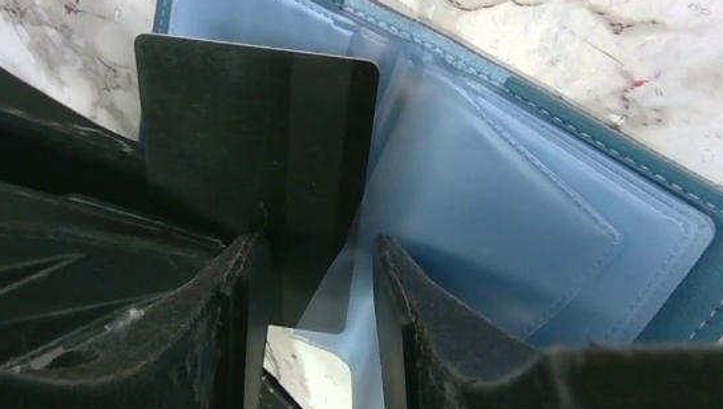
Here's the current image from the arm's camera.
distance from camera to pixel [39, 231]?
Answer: Around 12.3 centimetres.
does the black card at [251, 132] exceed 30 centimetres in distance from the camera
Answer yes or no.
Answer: No.
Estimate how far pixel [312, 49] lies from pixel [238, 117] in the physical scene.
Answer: Around 2.6 centimetres.
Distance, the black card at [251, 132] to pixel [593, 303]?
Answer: Around 8.6 centimetres.
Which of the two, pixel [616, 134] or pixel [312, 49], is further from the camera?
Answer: Pixel [312, 49].
